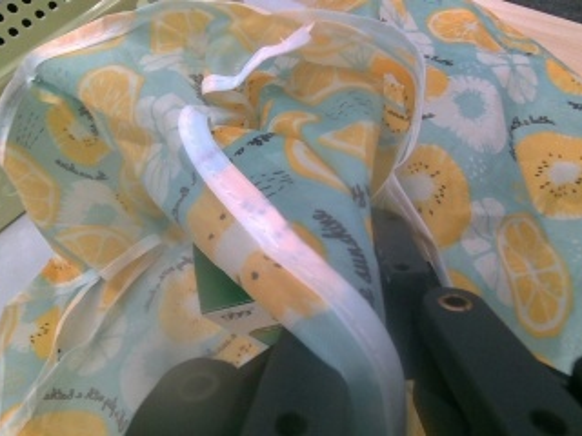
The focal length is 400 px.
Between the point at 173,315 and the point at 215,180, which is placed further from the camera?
the point at 173,315

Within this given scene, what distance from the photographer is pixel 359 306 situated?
6.6 centimetres

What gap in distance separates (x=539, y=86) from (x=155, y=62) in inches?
7.07

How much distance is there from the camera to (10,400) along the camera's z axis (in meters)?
0.219

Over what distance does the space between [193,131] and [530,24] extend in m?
0.314

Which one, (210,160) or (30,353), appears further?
(30,353)

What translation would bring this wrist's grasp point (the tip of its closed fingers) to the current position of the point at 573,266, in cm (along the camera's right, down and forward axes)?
(9.8, 1.4, 4.2)

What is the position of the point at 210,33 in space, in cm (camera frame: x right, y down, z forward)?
(-3.1, -7.1, 15.5)

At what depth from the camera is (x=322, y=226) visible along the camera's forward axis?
3.21 inches

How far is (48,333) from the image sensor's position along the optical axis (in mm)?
233

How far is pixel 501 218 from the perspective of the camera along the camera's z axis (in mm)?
167

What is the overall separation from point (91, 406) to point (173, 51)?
0.573 feet

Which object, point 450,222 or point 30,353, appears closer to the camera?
point 450,222

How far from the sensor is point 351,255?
0.078 meters

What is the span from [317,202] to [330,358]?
3.5 cm

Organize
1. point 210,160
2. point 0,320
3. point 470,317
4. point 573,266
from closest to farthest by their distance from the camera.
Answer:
point 470,317 → point 210,160 → point 573,266 → point 0,320

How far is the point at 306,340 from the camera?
0.065 metres

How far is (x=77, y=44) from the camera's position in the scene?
0.542ft

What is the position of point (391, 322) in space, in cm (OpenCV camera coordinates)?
(2.0, 2.1, 7.7)

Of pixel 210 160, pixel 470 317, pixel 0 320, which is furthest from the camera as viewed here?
pixel 0 320

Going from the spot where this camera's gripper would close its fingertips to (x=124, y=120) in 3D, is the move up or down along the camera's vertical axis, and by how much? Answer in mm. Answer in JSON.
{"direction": "up", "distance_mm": 38}

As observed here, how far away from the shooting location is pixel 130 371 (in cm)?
21.2

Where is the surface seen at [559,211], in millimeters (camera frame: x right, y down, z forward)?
(117, -3, 162)

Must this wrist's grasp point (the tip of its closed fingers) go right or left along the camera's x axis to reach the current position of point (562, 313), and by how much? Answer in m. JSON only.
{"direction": "right", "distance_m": 0.089}

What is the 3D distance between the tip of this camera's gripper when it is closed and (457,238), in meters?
0.074

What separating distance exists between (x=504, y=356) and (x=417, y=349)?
1.9cm

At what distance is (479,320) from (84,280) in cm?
23.4
